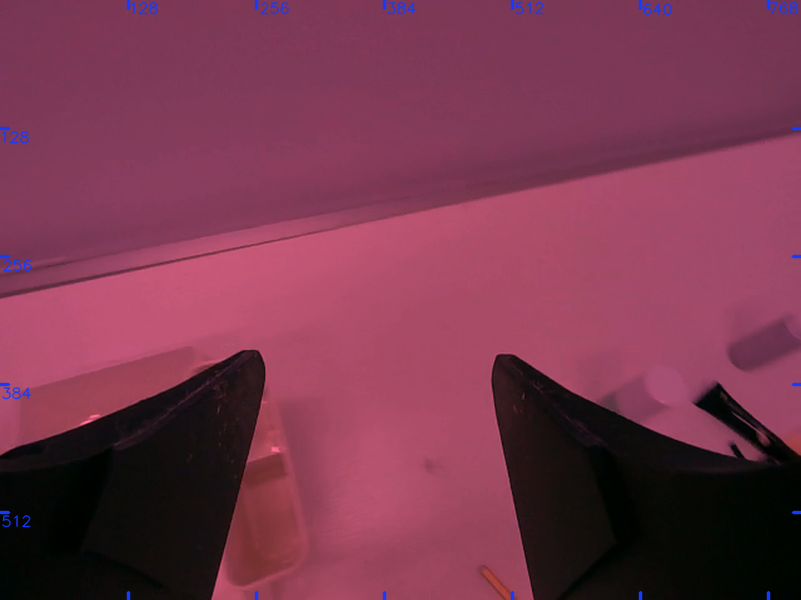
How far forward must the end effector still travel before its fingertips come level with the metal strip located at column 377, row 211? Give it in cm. 34.4 centimeters
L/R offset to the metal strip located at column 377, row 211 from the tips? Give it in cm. left 1.7 centimeters
